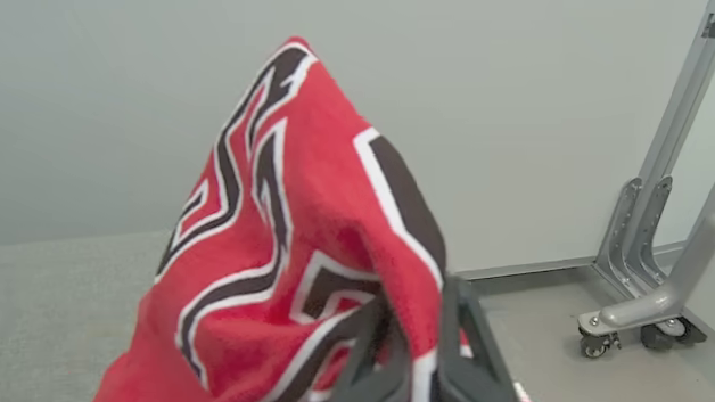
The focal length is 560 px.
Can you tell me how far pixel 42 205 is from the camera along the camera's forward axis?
2.076ft

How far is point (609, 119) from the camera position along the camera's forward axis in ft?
2.623

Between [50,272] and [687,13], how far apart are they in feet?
2.597

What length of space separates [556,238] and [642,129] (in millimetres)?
213

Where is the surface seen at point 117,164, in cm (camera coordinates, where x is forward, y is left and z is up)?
(63.4, 25.5, 3.8)

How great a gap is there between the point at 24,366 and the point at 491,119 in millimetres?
603

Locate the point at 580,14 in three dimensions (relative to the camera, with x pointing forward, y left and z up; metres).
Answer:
(0.699, -0.280, 0.236)

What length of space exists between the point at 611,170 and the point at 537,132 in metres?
0.168

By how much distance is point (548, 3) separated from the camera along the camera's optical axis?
2.234ft

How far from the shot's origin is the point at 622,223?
2.919 feet

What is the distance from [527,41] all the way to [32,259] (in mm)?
579

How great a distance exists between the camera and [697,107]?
801mm

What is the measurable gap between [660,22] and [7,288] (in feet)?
2.567

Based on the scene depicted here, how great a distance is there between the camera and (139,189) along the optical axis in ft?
2.166

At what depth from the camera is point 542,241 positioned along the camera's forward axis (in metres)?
0.885

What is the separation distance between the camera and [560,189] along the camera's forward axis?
2.769 ft

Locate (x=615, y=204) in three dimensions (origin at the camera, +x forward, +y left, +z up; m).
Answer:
(0.891, -0.425, -0.004)

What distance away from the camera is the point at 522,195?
0.828m
